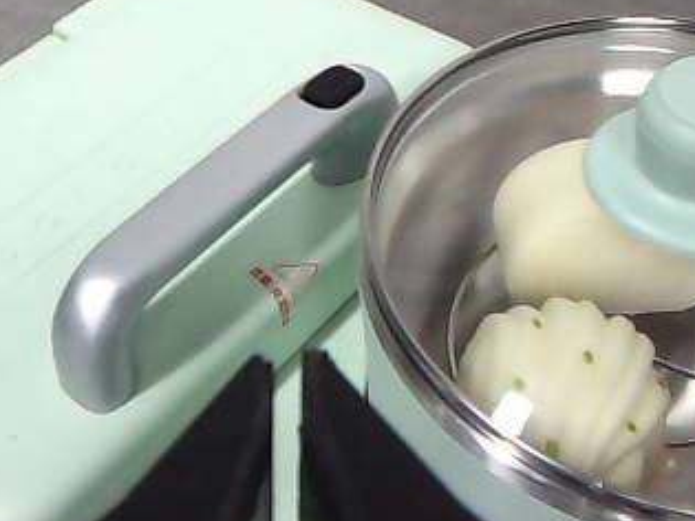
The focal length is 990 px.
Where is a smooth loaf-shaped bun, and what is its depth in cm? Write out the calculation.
Position in the image: (561, 246)
Edge pixels: (505, 182), (656, 310)
Span in the image = √((656 - 505)² + (310 - 182)²) = 198 px
Physical span ≈ 5.6 cm
Depth = focal length × physical span / span in the image = 990 × 5.6 / 198 = 28.0 cm
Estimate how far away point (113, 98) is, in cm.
38.0
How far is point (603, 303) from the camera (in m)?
0.28
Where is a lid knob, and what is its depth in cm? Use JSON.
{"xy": [693, 168], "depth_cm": 21.4}
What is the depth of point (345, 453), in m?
0.09
